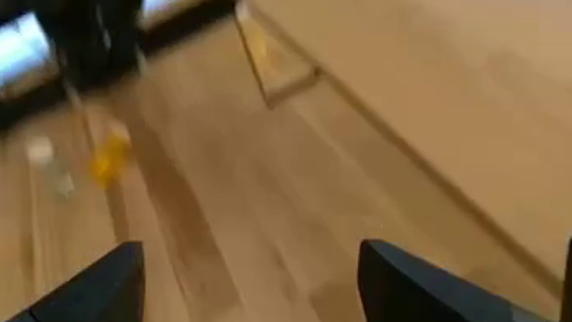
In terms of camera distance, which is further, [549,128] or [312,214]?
[312,214]

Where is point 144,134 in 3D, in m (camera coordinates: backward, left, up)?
(-0.603, 0.166, 0.031)

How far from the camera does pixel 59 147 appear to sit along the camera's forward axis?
2.078 ft

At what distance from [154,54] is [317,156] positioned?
350 millimetres

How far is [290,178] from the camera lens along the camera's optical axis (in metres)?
0.488

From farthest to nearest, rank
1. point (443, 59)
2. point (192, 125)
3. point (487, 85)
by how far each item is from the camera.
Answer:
point (192, 125) > point (443, 59) > point (487, 85)

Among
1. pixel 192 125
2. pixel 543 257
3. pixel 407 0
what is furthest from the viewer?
pixel 192 125

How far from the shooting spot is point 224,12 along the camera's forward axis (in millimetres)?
756

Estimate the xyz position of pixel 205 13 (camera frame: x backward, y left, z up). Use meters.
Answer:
(-0.759, 0.118, 0.212)

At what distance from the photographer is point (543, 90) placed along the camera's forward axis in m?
0.275

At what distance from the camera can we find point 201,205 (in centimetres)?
49.3

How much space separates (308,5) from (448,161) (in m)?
0.191

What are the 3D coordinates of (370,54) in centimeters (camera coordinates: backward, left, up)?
(-33.4, -4.9, 6.4)

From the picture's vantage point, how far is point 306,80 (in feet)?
1.933

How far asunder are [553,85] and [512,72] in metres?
0.021

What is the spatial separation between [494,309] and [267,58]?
1.925ft

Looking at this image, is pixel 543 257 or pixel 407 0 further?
pixel 407 0

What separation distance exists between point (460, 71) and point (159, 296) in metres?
0.283

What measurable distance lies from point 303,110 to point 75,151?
281mm

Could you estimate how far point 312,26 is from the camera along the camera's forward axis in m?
0.376

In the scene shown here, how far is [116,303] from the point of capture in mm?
79

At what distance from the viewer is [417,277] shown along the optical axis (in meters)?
0.089

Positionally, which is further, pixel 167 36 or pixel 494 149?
pixel 167 36
